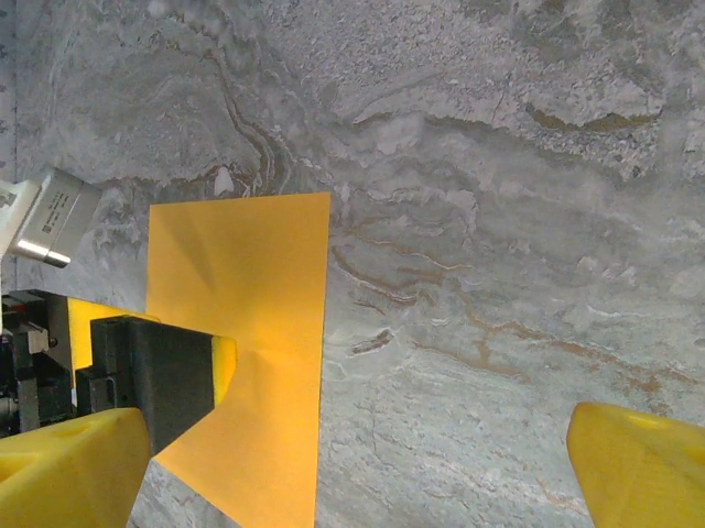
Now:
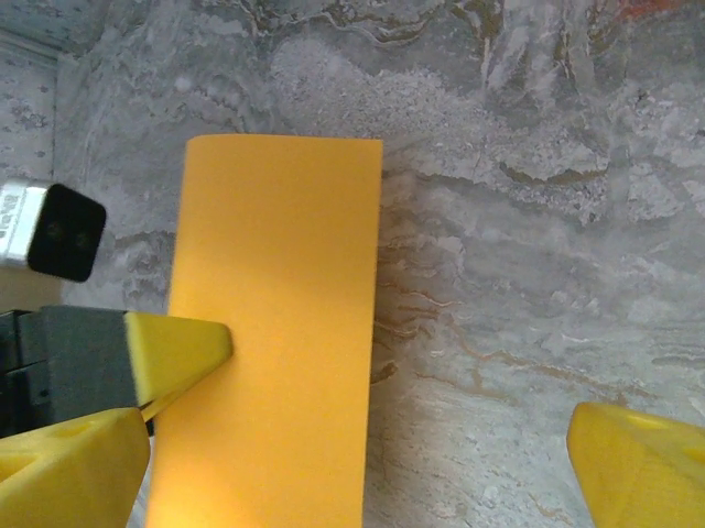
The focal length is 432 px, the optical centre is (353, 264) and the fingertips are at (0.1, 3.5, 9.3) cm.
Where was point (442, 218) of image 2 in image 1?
[453, 168]
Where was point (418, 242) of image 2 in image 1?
[423, 196]
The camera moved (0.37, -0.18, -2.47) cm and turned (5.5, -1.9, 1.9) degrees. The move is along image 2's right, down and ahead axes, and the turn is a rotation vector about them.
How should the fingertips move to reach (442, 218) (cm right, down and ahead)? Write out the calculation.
In image 1: (453, 168)
Lens distortion: small
Without the rotation = (453, 168) rotated by (-5.5, 1.9, -1.9) degrees = (464, 207)
Parallax in x = 464 - 442 = 22 px
Pixels from centre = 464 - 353 = 111 px
Depth = (focal length × move right - pixels from centre × move ahead) / parallax = (432 × 0.37 - 111 × (-2.47)) / 22 = (159.84 - (-274.17)) / 22 = 434.01 / 22 = 19.7 cm
Right of the camera = (x - centre x) × depth / focal length = (442 - 353) × 19.7 / 432 = 4.1 cm
Down from the camera = (y - centre y) × depth / focal length = (218 - 264) × 19.7 / 432 = -2.1 cm
Offset = (right, down, depth) - fingertips = (4.1, -2.1, 19.7) - (0.1, 3.5, 9.3) = (4.0, -5.6, 10.4) cm
Would the fingertips close on that exact spot? no
